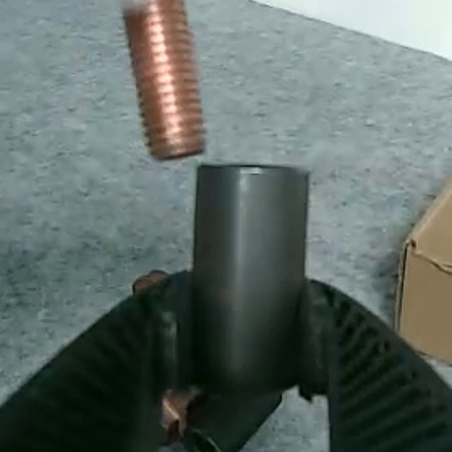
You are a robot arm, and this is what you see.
From the lens, the dark grey cylindrical metal sleeve seen at (x=253, y=208) is about 10.6 cm away.
Lengthwise, the dark grey cylindrical metal sleeve seen at (x=253, y=208) comes in at around 3.4 cm.
The physical width of the dark grey cylindrical metal sleeve seen at (x=253, y=208) comes out to 1.7 cm.
